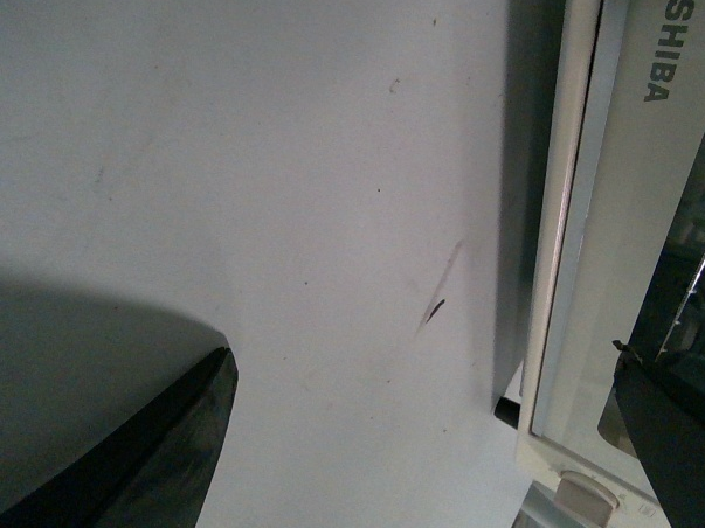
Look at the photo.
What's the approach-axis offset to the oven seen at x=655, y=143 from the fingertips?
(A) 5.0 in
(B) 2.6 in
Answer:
B
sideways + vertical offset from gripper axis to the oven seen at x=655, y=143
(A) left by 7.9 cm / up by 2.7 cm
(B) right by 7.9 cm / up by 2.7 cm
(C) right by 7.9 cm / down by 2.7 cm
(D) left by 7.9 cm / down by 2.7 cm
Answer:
B
